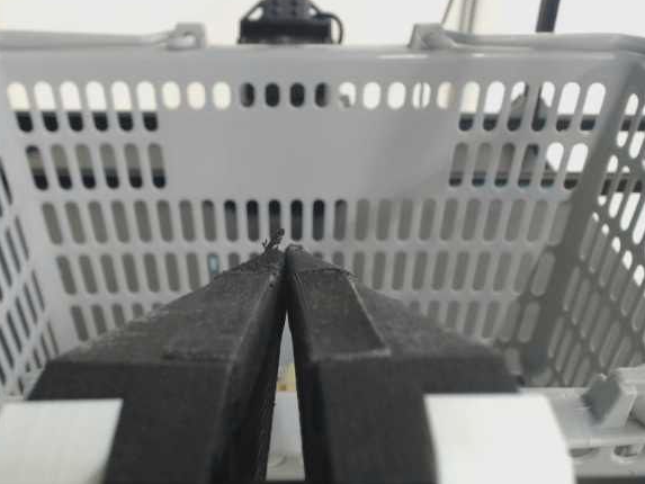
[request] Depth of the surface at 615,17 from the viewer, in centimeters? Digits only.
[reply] 120.7
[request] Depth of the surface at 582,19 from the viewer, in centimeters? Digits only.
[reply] 120.8
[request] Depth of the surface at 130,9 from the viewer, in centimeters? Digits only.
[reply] 110.4
